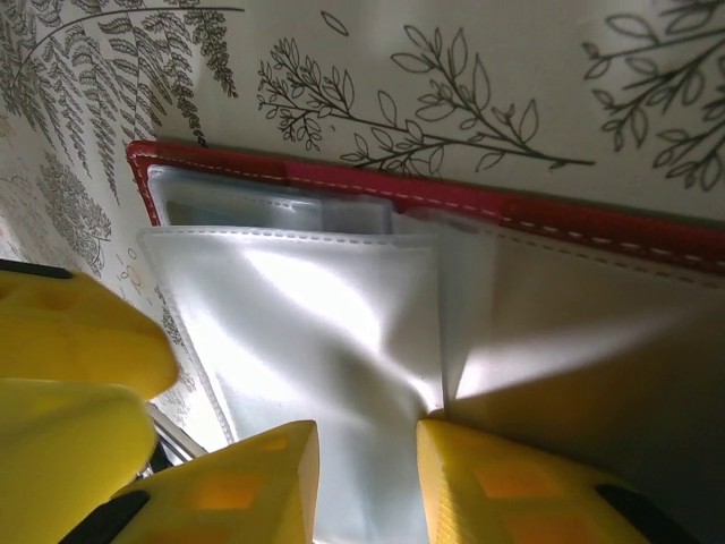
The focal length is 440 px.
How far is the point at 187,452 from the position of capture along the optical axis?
0.245 m

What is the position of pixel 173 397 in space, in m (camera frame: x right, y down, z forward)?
(-0.093, 0.061, 0.214)

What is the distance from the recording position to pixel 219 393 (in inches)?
5.21

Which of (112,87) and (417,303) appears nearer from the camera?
(417,303)

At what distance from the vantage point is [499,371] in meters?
0.074

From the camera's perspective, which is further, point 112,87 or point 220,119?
point 112,87

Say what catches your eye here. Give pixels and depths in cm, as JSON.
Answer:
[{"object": "sleeves", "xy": [306, 306], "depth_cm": 8.8}]

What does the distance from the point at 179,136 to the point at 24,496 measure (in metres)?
0.079

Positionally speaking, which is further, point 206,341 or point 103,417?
point 206,341

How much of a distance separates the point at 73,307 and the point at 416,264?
0.273 feet

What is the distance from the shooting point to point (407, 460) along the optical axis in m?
0.097

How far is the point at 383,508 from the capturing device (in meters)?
0.111

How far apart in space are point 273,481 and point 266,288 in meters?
0.038

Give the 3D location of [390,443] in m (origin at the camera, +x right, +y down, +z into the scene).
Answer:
(0.005, 0.038, 0.098)

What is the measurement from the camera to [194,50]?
0.090 meters

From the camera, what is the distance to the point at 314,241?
0.078 meters

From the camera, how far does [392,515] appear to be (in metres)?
0.110
